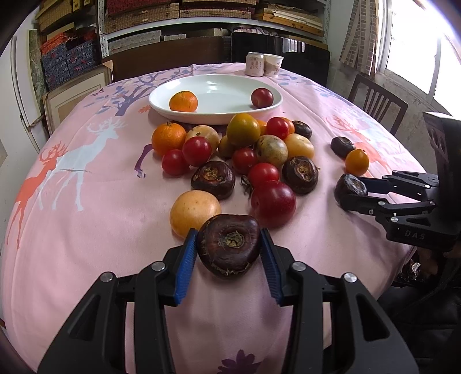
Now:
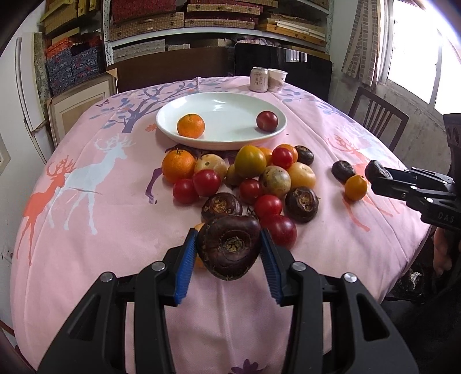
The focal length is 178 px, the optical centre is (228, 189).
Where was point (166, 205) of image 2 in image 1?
[155, 179]
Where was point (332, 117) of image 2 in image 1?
[330, 100]
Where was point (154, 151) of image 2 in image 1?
[146, 129]
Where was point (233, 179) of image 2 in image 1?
[225, 149]
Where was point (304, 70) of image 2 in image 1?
[301, 60]
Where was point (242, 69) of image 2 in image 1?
[238, 58]
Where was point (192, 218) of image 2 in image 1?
[181, 188]
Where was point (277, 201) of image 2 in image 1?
[273, 170]
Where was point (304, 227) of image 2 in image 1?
[304, 198]
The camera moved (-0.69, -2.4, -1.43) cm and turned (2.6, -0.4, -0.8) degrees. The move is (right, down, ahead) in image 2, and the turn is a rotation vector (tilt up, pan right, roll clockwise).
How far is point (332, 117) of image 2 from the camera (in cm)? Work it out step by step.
In image 1: (330, 100)
Lens distortion: too large to triangulate
Estimated depth ≈ 42.5 cm
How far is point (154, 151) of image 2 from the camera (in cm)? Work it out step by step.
In image 1: (146, 129)
Lens distortion: too large to triangulate
Estimated depth ≈ 28.2 cm
